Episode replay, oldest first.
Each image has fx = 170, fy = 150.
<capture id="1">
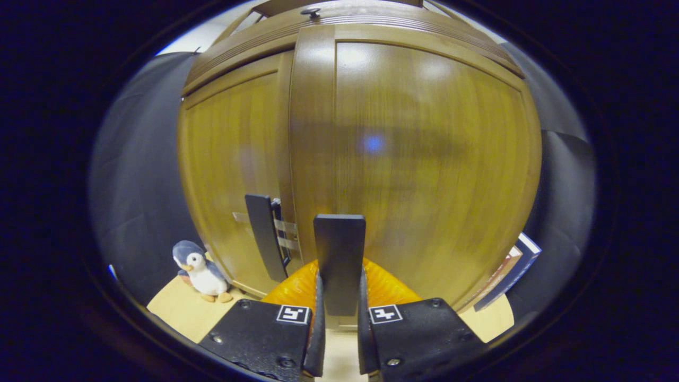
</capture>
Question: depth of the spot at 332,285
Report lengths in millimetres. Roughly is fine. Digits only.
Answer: 116

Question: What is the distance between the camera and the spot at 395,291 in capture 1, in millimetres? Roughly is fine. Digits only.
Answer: 85

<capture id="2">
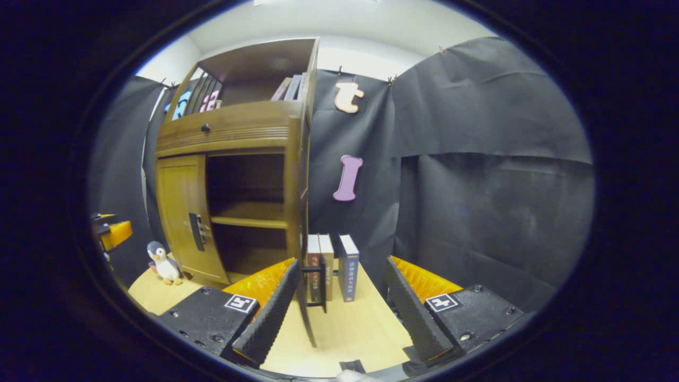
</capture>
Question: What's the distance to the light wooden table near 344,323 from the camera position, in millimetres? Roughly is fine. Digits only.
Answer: 407

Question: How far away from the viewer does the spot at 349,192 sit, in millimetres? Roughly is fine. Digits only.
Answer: 1053

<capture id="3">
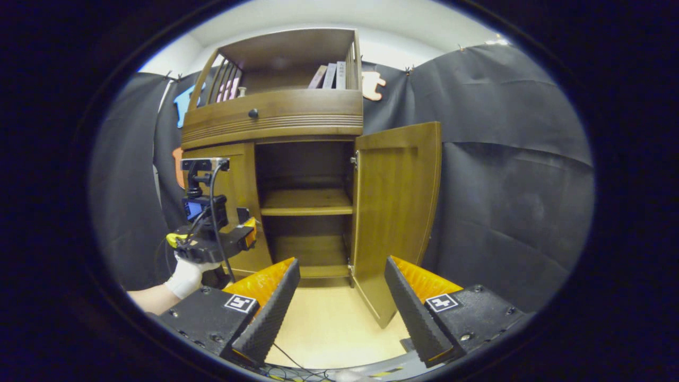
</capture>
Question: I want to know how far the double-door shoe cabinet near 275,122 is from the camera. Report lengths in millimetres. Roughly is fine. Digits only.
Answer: 374

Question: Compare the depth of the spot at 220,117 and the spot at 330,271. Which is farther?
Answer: spot at 330,271

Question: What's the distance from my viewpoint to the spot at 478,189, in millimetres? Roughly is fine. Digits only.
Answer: 605

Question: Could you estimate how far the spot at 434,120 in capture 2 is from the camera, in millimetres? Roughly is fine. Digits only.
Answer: 686

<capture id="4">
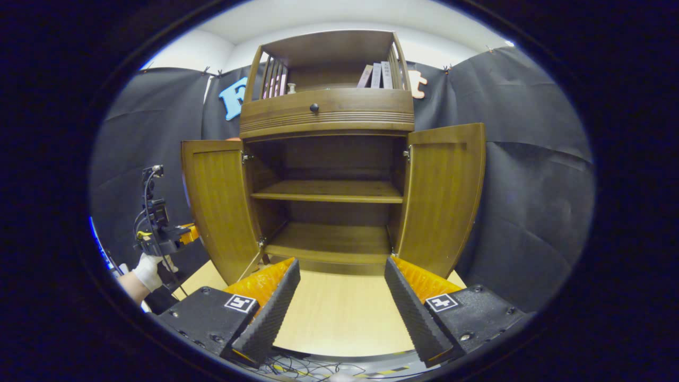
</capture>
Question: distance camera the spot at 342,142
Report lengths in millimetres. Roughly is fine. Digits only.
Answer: 789

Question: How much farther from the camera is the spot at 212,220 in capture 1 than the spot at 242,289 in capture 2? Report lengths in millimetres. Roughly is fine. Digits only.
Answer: 144

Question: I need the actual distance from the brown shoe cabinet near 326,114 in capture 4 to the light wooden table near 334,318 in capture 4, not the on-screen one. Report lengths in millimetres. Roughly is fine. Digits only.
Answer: 699

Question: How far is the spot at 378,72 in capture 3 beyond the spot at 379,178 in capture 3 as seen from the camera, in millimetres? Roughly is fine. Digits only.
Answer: 596

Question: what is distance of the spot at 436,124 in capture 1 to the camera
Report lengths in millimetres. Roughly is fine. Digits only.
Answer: 113

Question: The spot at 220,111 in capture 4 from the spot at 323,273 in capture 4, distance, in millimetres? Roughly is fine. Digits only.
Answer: 1127

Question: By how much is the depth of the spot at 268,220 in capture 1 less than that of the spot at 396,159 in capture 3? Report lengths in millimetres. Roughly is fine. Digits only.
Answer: 107

